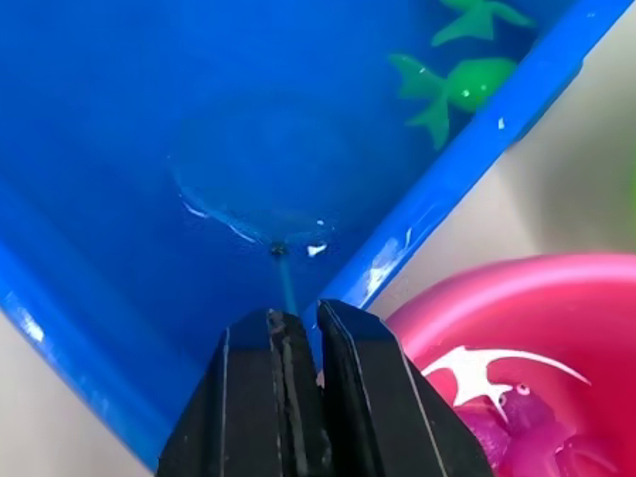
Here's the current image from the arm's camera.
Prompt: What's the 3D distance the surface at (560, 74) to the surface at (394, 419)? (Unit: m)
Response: 0.098 metres

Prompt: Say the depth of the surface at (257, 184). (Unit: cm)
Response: 18.1 centimetres

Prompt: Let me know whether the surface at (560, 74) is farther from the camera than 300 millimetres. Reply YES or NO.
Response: NO

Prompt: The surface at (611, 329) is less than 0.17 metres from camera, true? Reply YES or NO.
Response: YES

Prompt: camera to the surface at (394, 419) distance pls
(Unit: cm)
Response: 6.3 centimetres

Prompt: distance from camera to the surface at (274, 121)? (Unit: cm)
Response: 19.2 centimetres

